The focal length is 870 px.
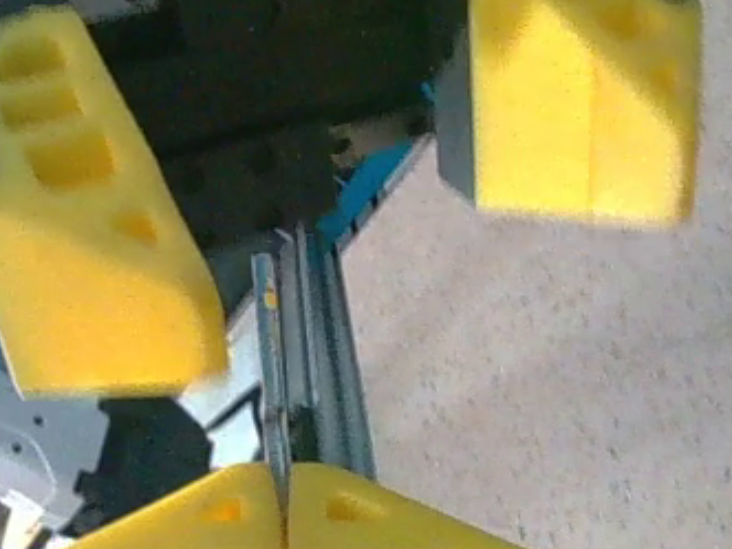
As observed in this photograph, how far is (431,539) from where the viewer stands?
76 mm

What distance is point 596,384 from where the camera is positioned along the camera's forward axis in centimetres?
39.8

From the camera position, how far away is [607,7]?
14.4 cm

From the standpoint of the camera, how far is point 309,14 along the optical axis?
0.551ft

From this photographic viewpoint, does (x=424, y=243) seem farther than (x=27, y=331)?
Yes

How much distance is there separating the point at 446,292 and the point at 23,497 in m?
0.265

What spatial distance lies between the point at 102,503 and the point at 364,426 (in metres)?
0.167

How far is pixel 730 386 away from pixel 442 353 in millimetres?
194

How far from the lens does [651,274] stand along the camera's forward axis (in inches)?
15.62

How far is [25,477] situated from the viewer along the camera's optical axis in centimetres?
43.9

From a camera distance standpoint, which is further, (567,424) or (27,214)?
(567,424)

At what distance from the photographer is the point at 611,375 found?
0.392 metres

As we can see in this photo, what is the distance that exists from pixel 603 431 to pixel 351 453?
0.659 feet

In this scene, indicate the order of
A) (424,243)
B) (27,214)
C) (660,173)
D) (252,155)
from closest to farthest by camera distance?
(27,214) < (660,173) < (252,155) < (424,243)

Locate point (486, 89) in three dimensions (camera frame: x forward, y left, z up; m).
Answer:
(0.165, -0.023, 0.035)

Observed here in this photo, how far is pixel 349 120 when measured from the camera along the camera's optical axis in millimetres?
188

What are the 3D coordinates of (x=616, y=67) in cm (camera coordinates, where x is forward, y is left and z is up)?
(13.0, -3.7, 3.1)

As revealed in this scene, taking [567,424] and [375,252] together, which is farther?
[375,252]

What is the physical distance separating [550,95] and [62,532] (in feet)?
1.304

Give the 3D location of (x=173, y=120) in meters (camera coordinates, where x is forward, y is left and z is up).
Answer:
(0.167, 0.038, 0.031)

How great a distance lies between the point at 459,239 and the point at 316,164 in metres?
0.370

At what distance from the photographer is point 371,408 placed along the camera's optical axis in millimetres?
553

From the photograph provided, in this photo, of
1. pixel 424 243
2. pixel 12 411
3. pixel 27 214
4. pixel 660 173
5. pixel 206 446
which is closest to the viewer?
pixel 27 214
